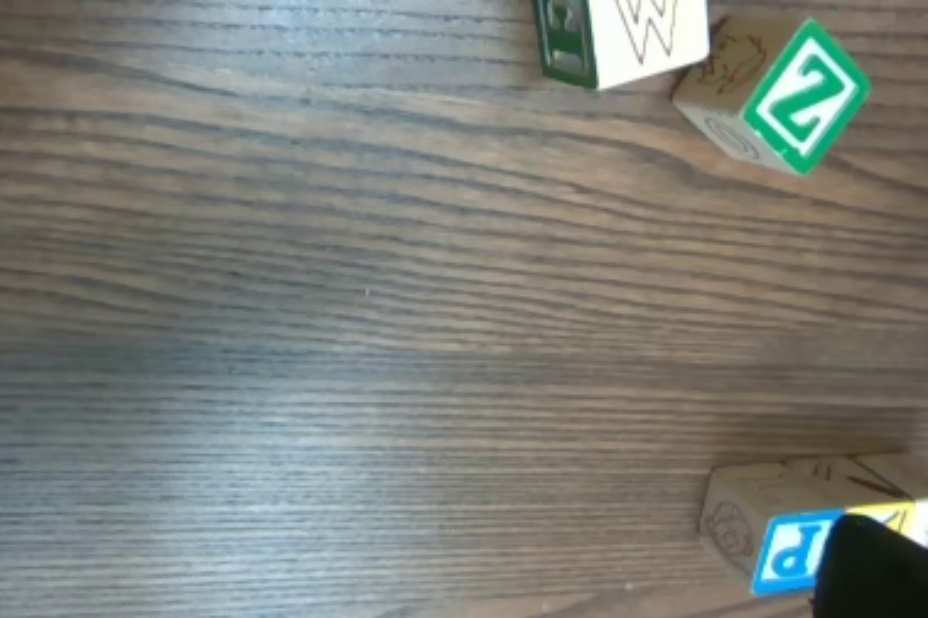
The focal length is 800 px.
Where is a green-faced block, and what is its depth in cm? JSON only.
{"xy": [774, 94], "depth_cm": 20.1}
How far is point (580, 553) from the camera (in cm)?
27.5
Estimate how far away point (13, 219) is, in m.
0.190
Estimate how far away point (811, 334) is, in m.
0.271
